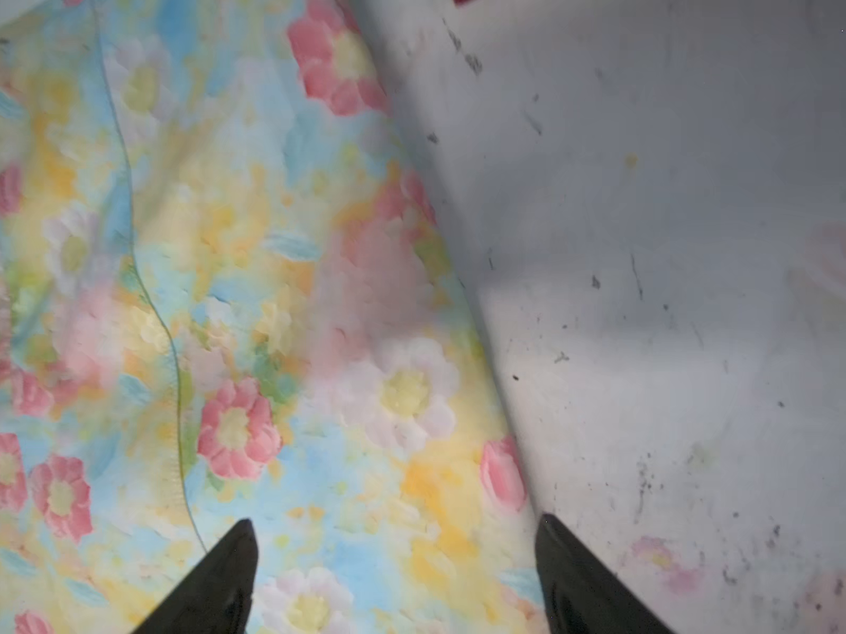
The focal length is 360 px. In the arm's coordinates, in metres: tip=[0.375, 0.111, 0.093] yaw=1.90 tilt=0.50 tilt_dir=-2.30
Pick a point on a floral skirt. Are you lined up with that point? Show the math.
Floral skirt: pixel (176, 337)
Where the gripper would land: (426, 442)
Error right in the picture ≈ -0.133 m
Error up in the picture ≈ 0.044 m
Picture right, in the arm's axes = (cos(yaw), sin(yaw)) = (cos(1.90), sin(1.90)) = (-0.323, 0.946)
Picture up, in the arm's axes = (-sin(yaw), cos(yaw)) = (-0.946, -0.323)
Move = error right × picture right + error up × picture up = -0.133 × (-0.323, 0.946) + 0.044 × (-0.946, -0.323) = (0.001, -0.140) m
Goal = tip + move = (0.375, 0.111) + (0.001, -0.140) = (0.376, -0.029) m
Distance to move = √(0.001² + (-0.140)²) = 0.140 m
Lined up (within 0.02 m)? 0.140 ≥ 0.02, so no
